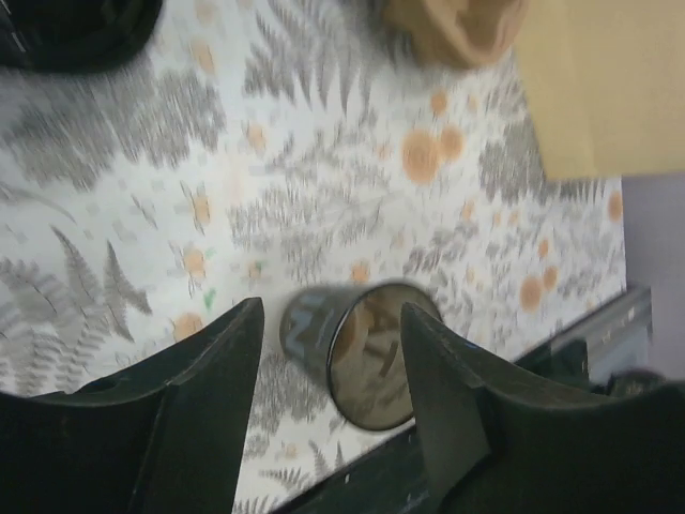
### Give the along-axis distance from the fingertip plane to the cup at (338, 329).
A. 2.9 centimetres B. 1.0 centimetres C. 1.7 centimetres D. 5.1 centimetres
A

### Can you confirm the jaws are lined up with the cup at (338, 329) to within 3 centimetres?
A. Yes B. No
B

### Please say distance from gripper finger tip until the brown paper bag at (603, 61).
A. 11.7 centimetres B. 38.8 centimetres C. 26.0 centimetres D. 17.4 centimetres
B

